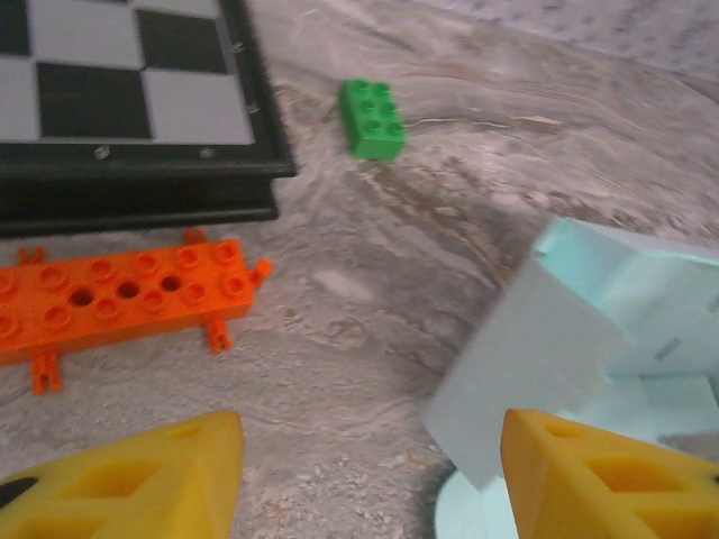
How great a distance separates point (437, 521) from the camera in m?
0.19

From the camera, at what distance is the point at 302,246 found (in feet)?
0.78

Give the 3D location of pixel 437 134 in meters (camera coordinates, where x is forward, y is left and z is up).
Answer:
(0.321, -0.053, 0.099)

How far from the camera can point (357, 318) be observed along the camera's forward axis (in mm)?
231

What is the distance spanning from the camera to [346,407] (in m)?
0.21

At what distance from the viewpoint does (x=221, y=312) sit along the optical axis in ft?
0.63

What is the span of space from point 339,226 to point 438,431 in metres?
0.12

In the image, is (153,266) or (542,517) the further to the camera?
(153,266)

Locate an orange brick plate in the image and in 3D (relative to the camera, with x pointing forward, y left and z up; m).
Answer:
[125,292], at (0.180, 0.098, -0.009)

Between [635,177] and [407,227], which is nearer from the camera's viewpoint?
[407,227]

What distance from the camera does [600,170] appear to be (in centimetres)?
39.0

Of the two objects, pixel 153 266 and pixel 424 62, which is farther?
pixel 424 62

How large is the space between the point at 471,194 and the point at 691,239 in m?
0.25

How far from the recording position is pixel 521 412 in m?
0.09

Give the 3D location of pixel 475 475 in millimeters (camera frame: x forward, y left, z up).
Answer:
(191, -48, -90)

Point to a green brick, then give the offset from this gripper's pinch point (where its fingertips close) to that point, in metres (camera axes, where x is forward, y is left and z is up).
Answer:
[373, 118], offset (0.179, -0.004, 0.129)

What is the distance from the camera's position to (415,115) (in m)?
0.32

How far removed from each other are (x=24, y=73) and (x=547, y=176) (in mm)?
335
